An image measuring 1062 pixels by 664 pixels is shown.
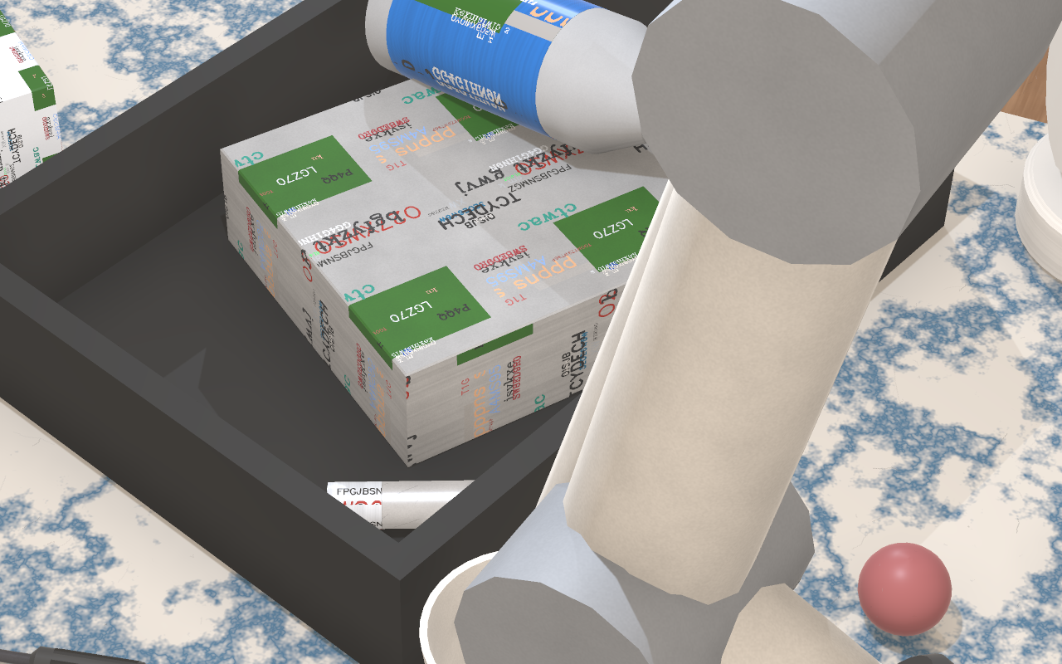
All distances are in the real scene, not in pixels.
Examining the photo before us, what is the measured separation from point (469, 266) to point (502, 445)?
84 millimetres

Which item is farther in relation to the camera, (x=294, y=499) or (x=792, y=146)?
(x=294, y=499)

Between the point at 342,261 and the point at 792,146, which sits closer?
the point at 792,146

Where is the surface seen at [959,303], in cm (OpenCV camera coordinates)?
(21.1, -1.4, 119.7)

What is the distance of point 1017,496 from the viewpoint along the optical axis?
1.106 metres

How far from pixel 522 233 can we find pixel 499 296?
44mm

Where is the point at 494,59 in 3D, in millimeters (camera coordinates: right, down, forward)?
(-18, -130, 1157)

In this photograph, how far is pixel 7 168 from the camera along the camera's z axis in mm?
1231

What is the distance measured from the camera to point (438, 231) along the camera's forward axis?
1.133 m

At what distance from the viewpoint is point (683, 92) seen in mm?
490

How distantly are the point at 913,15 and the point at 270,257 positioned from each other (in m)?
0.727

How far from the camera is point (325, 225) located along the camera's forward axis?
3.724ft

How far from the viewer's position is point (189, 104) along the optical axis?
118.7 cm

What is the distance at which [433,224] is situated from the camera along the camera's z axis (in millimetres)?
1137

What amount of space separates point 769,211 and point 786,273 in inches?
0.90

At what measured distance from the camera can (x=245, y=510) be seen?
102.7 centimetres

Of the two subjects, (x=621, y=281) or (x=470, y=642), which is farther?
(x=621, y=281)
